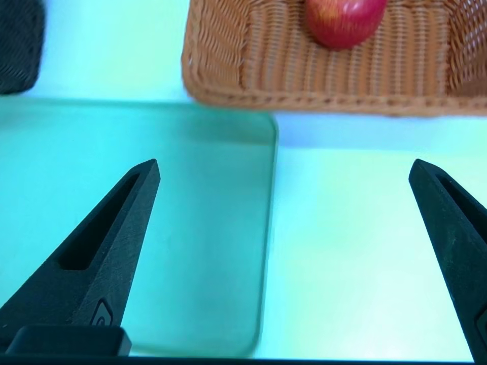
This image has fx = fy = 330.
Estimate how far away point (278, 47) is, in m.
0.37
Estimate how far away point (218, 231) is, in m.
0.35
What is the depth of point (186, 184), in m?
0.37
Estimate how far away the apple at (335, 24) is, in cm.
32.5
